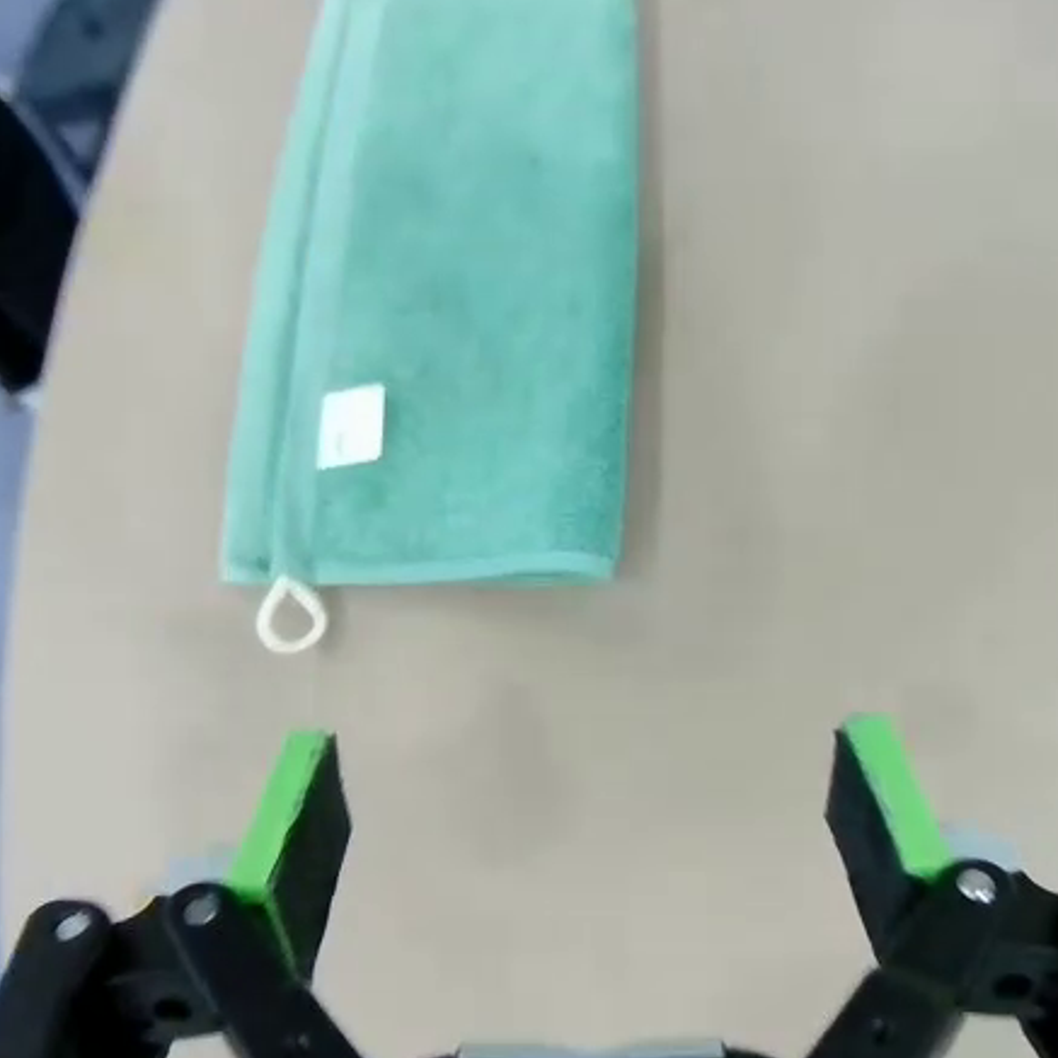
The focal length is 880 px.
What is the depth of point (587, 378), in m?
0.357
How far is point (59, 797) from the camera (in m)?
0.352
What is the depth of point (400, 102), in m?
0.411
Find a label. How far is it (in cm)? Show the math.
Position in the image: (354, 424)
Edge pixels: (351, 388), (351, 466)
Apparent size = 466 − 388 = 78 px
Actual size ≈ 3.5 cm
Depth = focal length × actual size ÷ apparent size = 880 × 3.5 ÷ 78 = 39.5 cm
